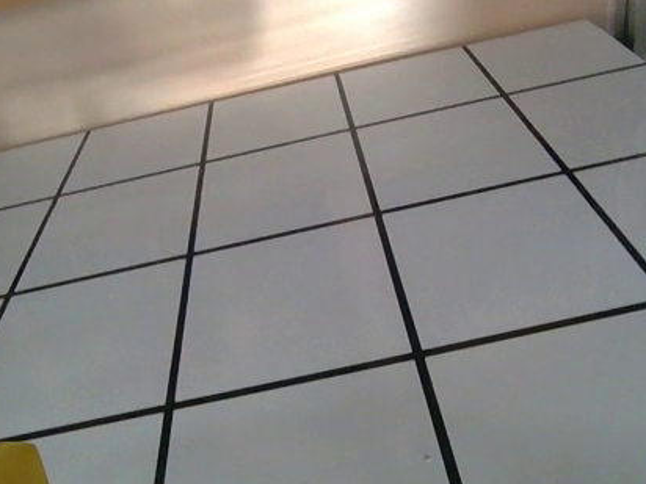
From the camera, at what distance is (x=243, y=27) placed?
0.464 metres

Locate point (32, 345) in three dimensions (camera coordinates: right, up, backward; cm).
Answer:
(-13.7, -4.9, -29.3)

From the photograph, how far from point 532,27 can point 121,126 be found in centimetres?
33.1

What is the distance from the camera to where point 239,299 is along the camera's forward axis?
0.947ft

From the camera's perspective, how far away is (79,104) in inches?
19.08

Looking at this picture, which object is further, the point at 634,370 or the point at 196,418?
the point at 196,418

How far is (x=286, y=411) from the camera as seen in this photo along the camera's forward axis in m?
0.232

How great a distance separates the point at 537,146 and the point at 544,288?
0.117 metres

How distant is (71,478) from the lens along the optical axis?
0.743 ft

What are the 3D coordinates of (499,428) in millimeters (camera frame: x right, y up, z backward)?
(60, -63, -208)

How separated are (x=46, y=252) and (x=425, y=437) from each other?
250 mm

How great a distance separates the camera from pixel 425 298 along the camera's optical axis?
10.41 inches

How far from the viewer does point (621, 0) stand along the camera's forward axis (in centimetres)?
46.7

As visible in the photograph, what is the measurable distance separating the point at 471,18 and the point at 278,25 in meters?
0.149

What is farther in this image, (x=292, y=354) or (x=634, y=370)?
(x=292, y=354)

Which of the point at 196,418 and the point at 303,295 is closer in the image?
the point at 196,418

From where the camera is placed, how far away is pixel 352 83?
18.14 inches

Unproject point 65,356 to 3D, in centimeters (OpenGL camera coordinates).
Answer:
(-11.7, -5.2, -28.2)

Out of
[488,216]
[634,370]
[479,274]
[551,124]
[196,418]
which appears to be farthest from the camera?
[551,124]

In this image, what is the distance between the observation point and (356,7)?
0.463 meters

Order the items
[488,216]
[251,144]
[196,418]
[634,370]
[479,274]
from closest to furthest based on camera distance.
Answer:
[634,370], [196,418], [479,274], [488,216], [251,144]

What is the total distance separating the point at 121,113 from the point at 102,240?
6.84 inches

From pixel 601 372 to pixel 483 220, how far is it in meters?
0.102
